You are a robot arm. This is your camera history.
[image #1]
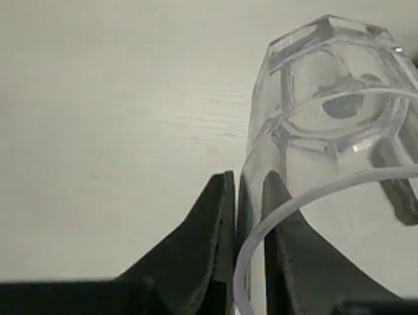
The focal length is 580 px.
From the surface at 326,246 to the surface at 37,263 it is 0.42 meters.
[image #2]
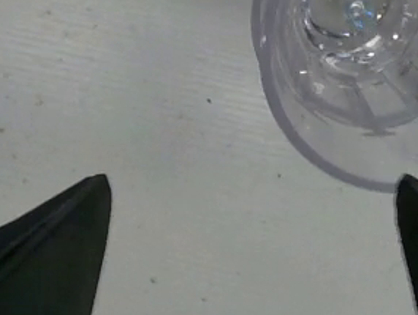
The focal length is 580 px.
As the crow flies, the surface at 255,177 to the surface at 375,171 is 0.07 meters.
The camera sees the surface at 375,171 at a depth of 0.31 meters.
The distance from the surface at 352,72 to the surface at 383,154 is 0.05 meters.
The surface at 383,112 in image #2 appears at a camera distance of 0.29 meters.
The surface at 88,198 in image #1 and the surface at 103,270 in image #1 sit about 0.06 meters from each other.
